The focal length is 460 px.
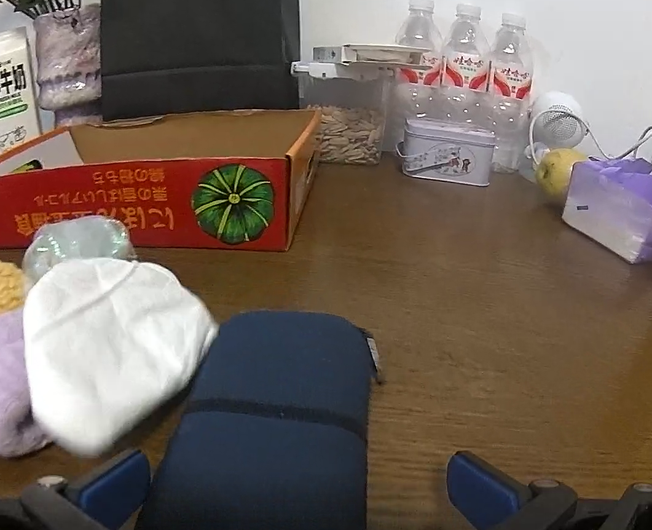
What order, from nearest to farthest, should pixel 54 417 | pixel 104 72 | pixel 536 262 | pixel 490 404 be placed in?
1. pixel 54 417
2. pixel 490 404
3. pixel 536 262
4. pixel 104 72

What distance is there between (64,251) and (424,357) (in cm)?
19.8

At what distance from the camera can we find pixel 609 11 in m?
0.489

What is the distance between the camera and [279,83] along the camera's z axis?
1.675 feet

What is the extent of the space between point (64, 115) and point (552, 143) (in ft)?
2.178

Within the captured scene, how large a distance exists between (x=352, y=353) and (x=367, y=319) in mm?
88

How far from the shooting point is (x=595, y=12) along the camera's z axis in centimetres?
49.5

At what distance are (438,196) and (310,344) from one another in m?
0.327

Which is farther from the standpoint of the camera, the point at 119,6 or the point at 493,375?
the point at 119,6

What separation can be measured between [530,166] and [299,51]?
1.142 feet

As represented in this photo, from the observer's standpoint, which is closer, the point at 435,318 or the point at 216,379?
the point at 216,379

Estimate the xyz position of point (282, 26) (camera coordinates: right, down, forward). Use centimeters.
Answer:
(-4.5, -27.8, 47.6)

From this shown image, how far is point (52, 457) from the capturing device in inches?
6.11

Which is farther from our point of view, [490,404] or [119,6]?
[119,6]

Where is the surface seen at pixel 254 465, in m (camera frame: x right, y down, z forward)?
(-0.022, 0.061, 0.129)

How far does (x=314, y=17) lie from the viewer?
0.572 metres

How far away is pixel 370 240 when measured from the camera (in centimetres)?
35.2

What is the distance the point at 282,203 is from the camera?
0.305 meters

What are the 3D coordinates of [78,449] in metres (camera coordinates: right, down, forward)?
(-0.087, 0.062, 0.133)

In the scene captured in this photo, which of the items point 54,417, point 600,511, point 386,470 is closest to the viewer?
point 600,511

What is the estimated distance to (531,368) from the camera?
223 mm

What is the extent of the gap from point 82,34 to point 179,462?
601mm

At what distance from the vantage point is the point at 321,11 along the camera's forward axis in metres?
0.567
